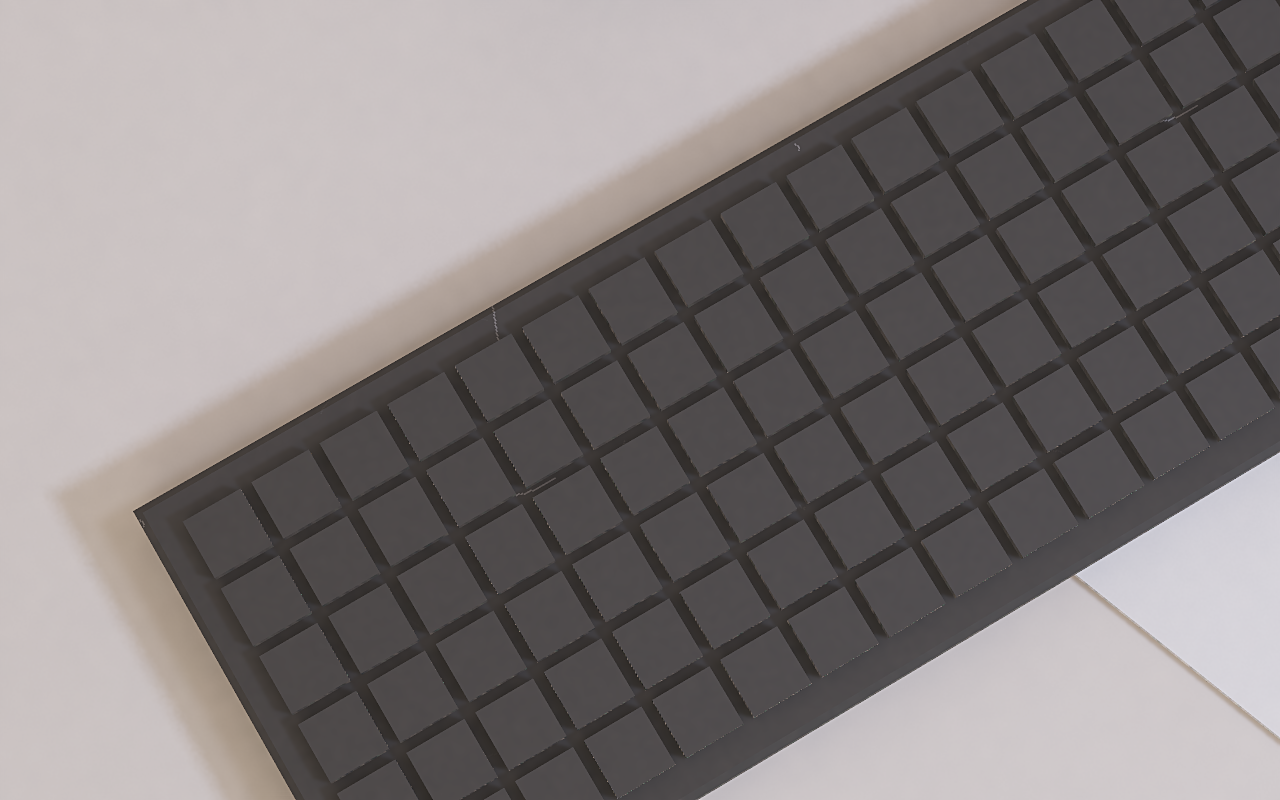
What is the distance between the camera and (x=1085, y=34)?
0.717 meters

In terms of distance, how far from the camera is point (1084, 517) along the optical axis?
697mm

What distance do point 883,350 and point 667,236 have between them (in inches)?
2.39

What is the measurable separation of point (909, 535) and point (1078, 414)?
5.1cm

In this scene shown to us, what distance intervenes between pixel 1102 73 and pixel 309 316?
0.686 feet

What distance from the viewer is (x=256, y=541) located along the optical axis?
2.267 ft

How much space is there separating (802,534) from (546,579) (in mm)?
63

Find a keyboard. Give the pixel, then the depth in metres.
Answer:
(771, 429), 0.697 metres

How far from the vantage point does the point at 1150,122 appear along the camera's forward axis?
0.713 m

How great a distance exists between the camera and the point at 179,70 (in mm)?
733

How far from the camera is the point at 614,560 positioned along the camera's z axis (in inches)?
27.19

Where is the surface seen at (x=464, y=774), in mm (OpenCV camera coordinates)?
(-42, 89, 681)

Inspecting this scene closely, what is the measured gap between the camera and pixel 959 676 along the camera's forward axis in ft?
2.313

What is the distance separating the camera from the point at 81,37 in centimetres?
73.5

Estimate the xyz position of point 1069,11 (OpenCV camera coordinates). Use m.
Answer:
(0.109, -0.098, 0.721)
